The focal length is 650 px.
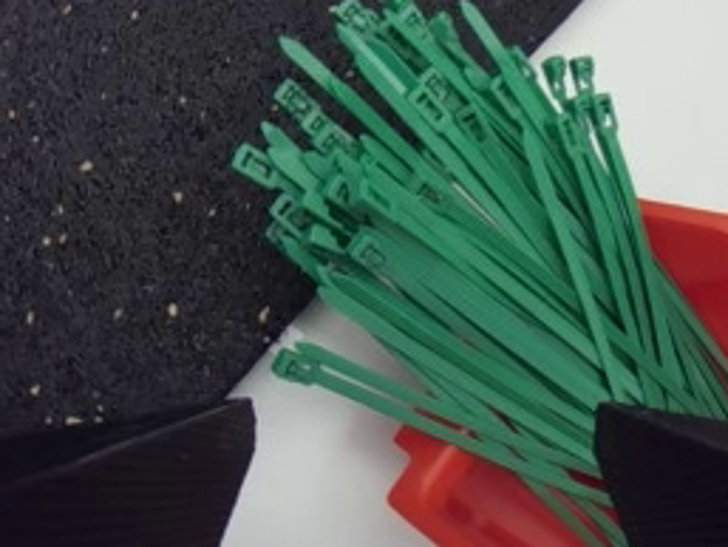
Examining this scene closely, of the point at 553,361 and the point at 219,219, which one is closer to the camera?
the point at 553,361

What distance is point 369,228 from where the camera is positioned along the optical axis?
0.182 metres

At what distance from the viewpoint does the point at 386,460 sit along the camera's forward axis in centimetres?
27.3

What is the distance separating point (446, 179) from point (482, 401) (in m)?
0.074

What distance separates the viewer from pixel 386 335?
0.192m

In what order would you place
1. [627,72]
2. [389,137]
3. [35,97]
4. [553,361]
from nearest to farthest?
[389,137] → [553,361] → [35,97] → [627,72]

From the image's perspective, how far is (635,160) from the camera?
309mm

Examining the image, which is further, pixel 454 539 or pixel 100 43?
pixel 100 43

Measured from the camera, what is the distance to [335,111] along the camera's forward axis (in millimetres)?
273

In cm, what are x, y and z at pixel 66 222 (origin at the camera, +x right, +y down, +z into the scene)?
(-12.6, -2.0, 25.1)

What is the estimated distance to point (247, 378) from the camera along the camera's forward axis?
26.7 cm

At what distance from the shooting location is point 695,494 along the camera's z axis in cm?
7.2

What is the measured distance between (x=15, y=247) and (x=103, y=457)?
217mm

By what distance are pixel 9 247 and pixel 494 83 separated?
0.206 meters

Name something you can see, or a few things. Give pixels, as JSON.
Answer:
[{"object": "ties", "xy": [460, 222]}]

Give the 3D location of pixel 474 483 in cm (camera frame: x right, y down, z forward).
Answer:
(4.5, 8.9, 26.0)

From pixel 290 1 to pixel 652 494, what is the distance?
0.259 m

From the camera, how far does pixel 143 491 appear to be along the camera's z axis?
7.7 centimetres
